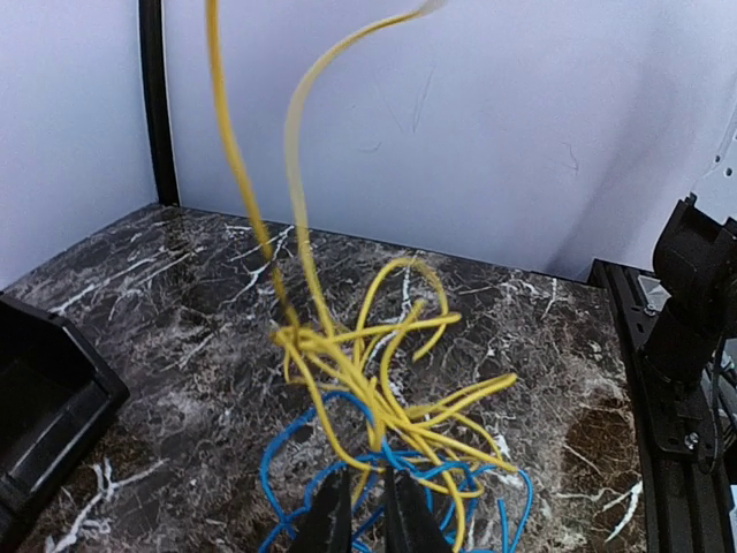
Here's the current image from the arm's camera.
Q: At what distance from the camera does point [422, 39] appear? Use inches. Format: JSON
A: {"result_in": 16.6}
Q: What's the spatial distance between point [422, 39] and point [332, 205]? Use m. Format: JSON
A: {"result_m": 0.272}
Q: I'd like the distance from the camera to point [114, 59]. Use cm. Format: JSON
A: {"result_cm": 49.1}
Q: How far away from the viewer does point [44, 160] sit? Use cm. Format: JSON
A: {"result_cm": 43.1}
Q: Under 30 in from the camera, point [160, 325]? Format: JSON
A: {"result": true}
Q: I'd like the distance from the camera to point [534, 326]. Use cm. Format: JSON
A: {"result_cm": 34.8}
